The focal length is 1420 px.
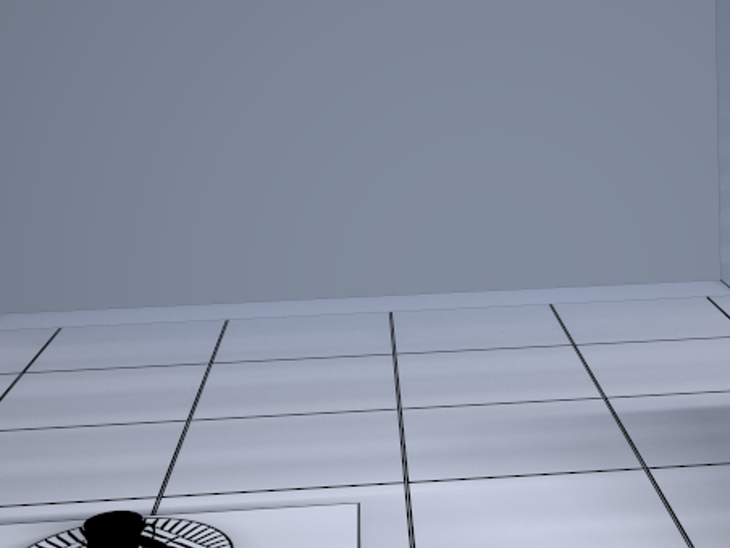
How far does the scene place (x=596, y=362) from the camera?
15.1ft

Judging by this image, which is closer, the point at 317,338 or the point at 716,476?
the point at 716,476

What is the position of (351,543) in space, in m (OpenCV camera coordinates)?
(-0.02, 0.41, 2.29)

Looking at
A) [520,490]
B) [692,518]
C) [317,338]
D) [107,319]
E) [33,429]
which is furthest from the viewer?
[107,319]

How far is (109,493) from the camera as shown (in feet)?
12.2

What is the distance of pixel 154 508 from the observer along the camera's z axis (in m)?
3.59

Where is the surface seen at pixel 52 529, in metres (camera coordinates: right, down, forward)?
(-0.49, 0.40, 2.42)

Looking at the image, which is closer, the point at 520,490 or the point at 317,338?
the point at 520,490

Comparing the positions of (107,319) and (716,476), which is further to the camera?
(107,319)

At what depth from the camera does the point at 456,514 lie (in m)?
3.44

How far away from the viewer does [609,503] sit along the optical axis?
3.45 meters

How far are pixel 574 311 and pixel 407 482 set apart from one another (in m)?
1.80

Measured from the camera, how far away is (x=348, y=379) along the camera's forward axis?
15.0 ft

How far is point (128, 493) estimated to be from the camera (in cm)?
370

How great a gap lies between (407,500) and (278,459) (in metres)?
0.47

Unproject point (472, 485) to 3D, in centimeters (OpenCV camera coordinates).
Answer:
(27, 51, 362)

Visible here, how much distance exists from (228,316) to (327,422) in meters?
1.42

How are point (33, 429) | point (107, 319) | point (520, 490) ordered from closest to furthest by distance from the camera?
point (520, 490), point (33, 429), point (107, 319)

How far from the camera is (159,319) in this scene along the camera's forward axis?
550 cm

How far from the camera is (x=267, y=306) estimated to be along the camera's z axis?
18.5ft

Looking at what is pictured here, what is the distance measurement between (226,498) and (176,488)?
0.16 meters

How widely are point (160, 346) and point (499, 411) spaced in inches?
56.2

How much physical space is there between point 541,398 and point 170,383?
1181 mm
